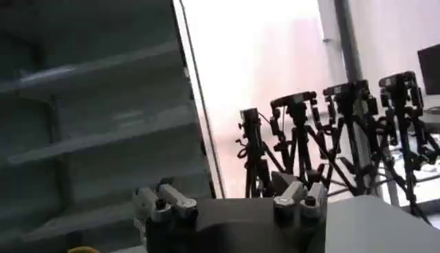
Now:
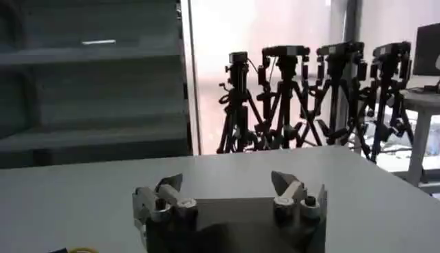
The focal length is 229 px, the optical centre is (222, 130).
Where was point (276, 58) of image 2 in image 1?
[285, 107]
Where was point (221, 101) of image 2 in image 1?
[239, 155]
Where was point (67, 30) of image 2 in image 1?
[93, 115]
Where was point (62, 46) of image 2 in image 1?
[89, 129]
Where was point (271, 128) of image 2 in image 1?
[294, 175]
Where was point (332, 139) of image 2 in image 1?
[359, 176]
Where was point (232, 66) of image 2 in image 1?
[245, 122]
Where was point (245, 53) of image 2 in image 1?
[255, 108]
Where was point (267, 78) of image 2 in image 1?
[280, 128]
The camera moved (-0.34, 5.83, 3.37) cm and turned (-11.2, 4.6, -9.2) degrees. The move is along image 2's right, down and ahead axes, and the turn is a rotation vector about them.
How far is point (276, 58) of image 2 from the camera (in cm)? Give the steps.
Same point in image 1: (285, 107)
Lens distortion: small
With the camera's turn undone = (285, 107) rotated by (11.2, -4.6, 9.2) degrees = (274, 71)
Disparity in y = 71 - 58 = 13 px
Pixels from centre = 71 - 130 = -59 px
Depth = (focal length * move down - pixels from centre * move ahead) / disparity = (229 * 5.83 - (-59) * 3.37) / 13 = (1335.07 - (-198.83)) / 13 = 1533.9 / 13 = 118.0 cm
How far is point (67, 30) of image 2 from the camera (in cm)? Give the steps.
Same point in image 1: (93, 115)
Lens distortion: small
With the camera's turn undone = (93, 115) rotated by (11.2, -4.6, 9.2) degrees = (70, 43)
Disparity in y = 43 - 30 = 13 px
Pixels from centre = 43 - 130 = -87 px
Depth = (focal length * move down - pixels from centre * move ahead) / disparity = (229 * 5.83 - (-87) * 3.37) / 13 = (1335.07 - (-293.19)) / 13 = 1628.26 / 13 = 125.3 cm
